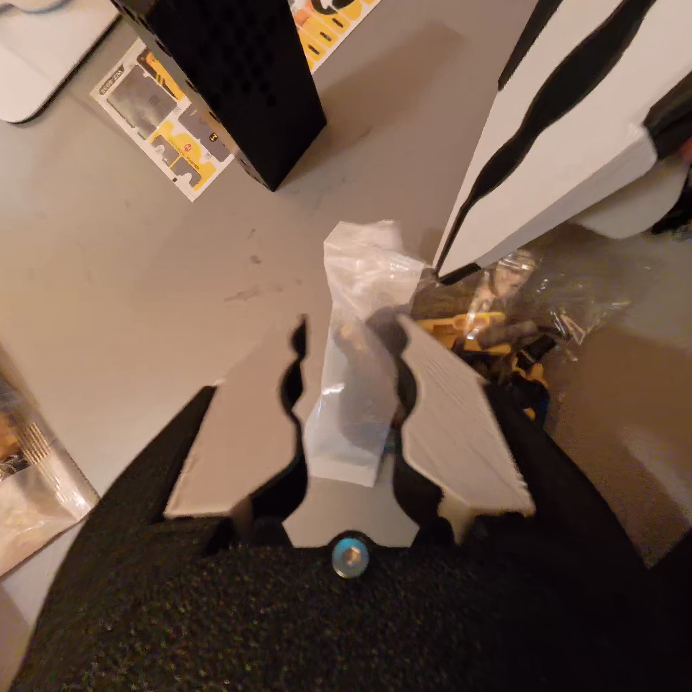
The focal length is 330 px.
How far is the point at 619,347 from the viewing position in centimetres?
16.5

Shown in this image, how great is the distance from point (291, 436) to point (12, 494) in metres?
0.24

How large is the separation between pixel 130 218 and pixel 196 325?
0.10 m

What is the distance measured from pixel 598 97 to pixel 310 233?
0.493 feet

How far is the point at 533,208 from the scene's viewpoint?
3.75 inches

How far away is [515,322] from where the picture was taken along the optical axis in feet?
0.56

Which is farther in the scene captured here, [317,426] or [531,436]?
[317,426]

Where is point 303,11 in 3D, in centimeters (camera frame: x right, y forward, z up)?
(-2.8, 22.2, 22.3)

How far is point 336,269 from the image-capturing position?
137mm

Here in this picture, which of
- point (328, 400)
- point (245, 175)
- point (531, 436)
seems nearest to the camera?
point (531, 436)

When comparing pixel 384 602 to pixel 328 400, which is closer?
pixel 384 602

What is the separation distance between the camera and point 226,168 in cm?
22.2

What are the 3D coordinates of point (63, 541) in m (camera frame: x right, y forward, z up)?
(-0.186, 0.217, -0.129)

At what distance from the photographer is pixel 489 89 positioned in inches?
7.56

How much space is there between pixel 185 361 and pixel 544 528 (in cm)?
21.0

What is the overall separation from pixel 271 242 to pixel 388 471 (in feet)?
0.51

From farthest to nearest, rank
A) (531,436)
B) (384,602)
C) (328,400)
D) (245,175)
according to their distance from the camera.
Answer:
(245,175) → (328,400) → (531,436) → (384,602)

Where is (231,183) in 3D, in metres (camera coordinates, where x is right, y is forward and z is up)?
(-0.076, 0.220, 0.108)

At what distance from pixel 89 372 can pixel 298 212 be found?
0.18 meters

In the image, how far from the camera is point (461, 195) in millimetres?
115

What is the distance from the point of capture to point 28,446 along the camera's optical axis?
22.0cm

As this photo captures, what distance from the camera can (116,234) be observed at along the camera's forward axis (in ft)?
0.77
